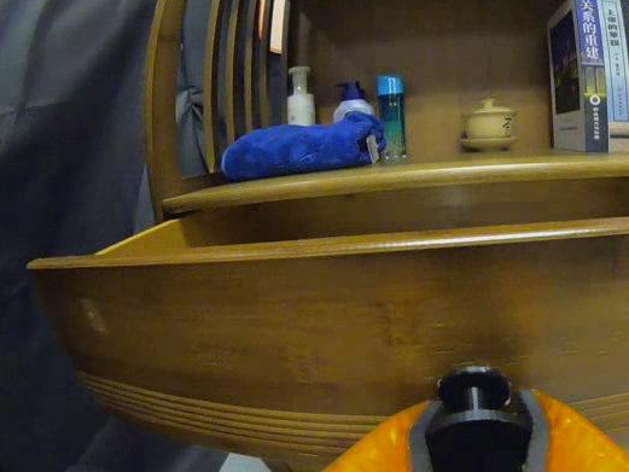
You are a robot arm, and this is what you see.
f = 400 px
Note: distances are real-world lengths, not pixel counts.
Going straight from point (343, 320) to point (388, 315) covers 1.9 cm.
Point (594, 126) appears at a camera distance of 37.2 cm.
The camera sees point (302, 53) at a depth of 68.8 cm.
